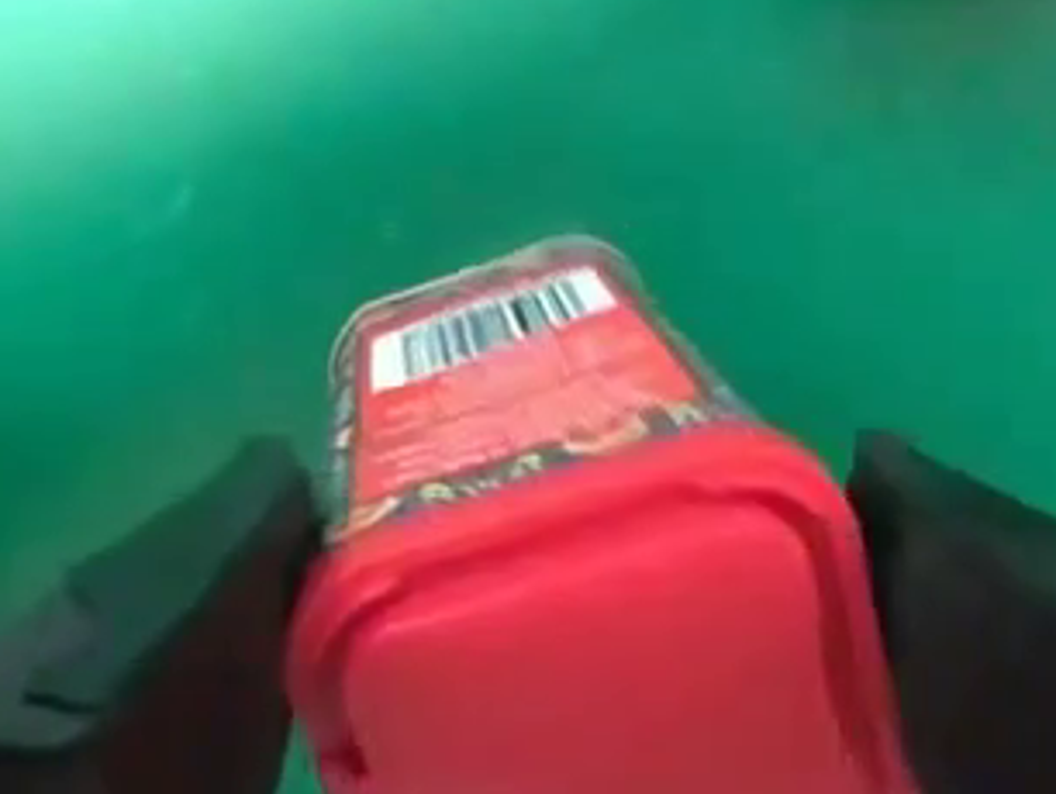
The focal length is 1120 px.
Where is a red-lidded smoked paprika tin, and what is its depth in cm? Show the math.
Pixel: (591, 699)
Endpoints: (315, 574), (864, 574)
Apparent size = 864 - 315 = 549 px
Real size: about 4.3 cm
Depth = focal length * real size / apparent size = 1120 * 4.3 / 549 = 8.8 cm
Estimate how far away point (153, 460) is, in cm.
18.0
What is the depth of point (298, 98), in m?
0.17
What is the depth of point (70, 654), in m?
0.06
